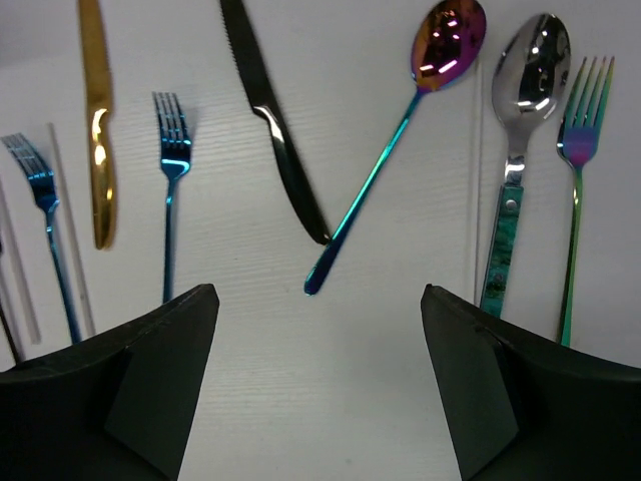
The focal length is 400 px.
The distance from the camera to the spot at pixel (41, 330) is 31.1 centimeters.
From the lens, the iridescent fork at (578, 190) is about 24.3 centimeters away.
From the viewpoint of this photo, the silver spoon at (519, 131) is 24.3 centimeters away.
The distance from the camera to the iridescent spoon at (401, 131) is 25.6 centimeters.
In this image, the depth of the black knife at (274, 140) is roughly 26.9 centimeters.
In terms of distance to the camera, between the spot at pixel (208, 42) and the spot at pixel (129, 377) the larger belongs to the spot at pixel (208, 42).
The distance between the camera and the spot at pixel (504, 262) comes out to 24.7 centimeters.
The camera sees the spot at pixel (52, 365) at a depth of 7.4 centimeters.
